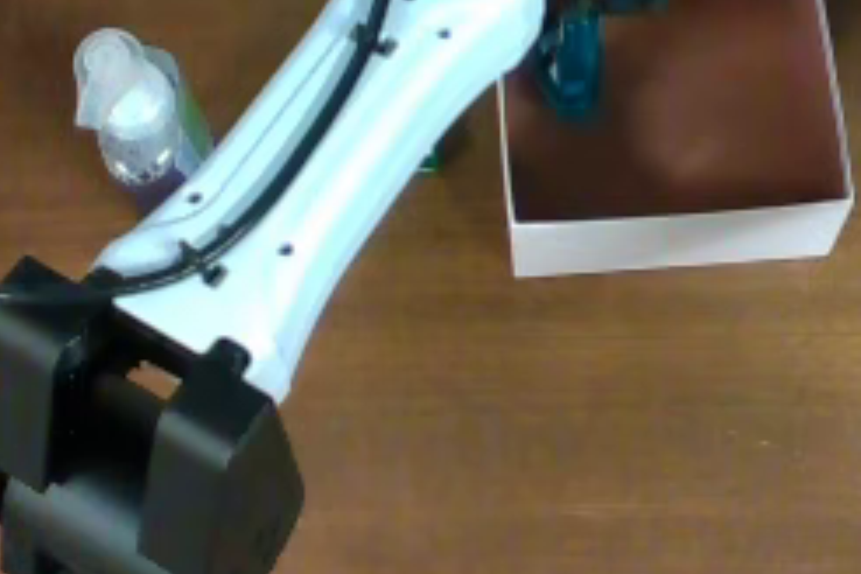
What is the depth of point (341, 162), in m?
0.503
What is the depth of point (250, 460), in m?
0.465
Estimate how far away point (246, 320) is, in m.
0.475
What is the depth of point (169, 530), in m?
0.481
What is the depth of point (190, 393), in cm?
46.2
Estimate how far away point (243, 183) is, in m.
0.496
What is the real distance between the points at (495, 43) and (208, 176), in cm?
11.0
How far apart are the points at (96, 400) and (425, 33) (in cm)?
16.2
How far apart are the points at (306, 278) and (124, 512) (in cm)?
9.7
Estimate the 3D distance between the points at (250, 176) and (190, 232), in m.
0.025
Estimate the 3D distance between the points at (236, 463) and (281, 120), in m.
0.112
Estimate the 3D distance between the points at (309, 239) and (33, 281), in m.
0.082
